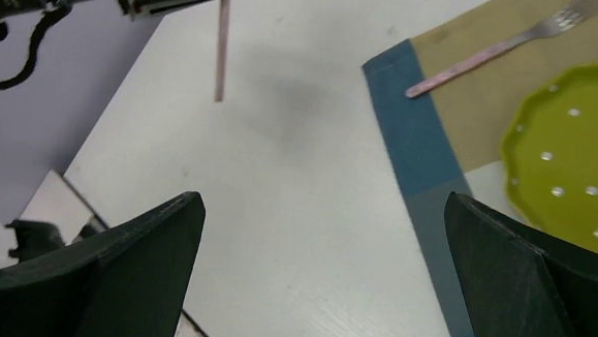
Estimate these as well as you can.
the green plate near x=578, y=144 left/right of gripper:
right
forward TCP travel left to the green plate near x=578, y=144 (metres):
0.159
